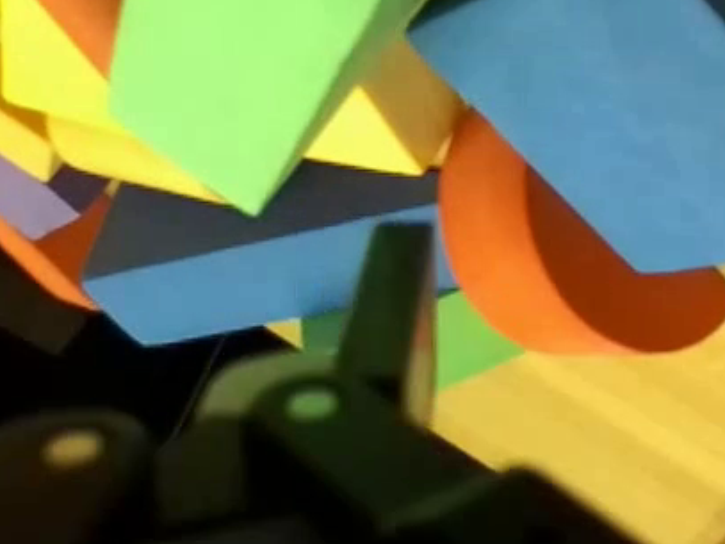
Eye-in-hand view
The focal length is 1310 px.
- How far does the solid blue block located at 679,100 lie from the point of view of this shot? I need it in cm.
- Roughly 22cm
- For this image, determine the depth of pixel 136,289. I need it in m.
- Roughly 0.41m
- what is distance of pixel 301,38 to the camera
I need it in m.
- Roughly 0.20m
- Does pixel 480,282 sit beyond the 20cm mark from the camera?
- Yes
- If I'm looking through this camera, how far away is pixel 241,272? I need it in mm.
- Roughly 393mm
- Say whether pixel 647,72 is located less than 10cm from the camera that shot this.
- No
